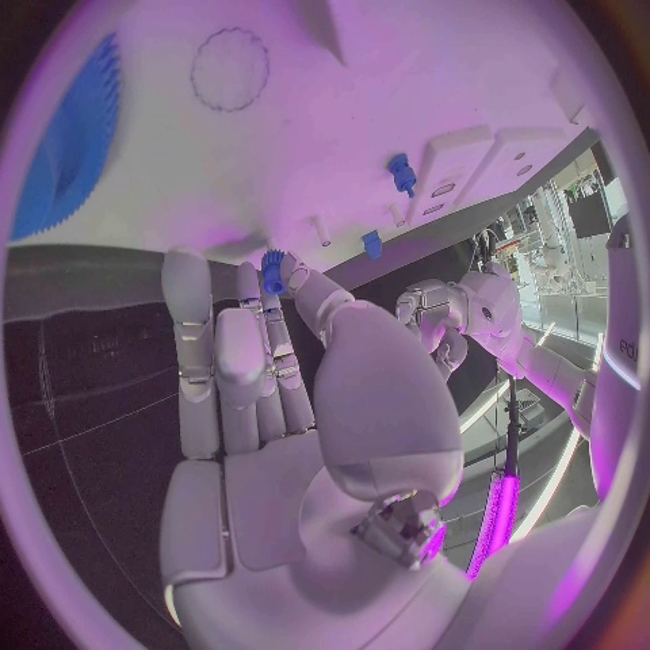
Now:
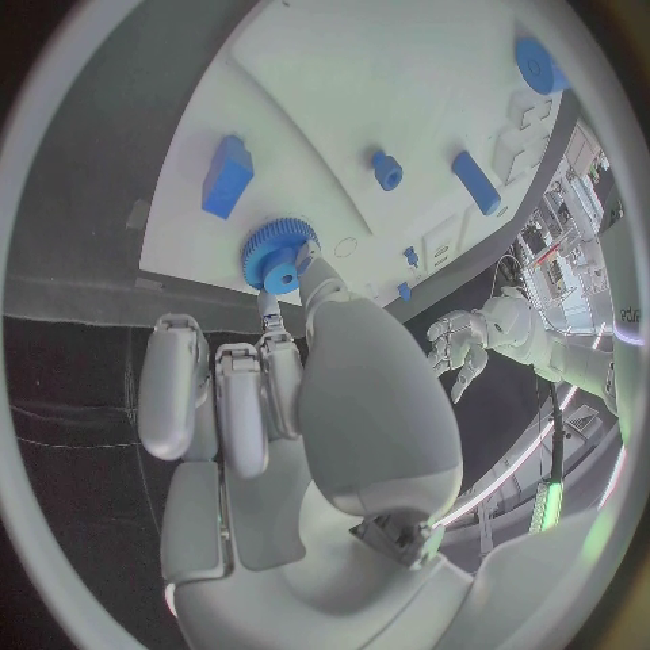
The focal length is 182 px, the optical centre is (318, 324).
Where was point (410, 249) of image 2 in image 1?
[403, 160]
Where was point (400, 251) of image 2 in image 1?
[383, 156]
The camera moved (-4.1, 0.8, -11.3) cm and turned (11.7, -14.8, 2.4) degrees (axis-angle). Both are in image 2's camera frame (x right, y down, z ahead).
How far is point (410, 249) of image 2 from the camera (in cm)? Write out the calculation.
Same point in image 1: (403, 160)
Lens distortion: too large to triangulate
Depth: about 20.0 cm
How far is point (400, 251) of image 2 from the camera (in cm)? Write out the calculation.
Same point in image 1: (383, 156)
Lens distortion: too large to triangulate
Depth: about 20.1 cm
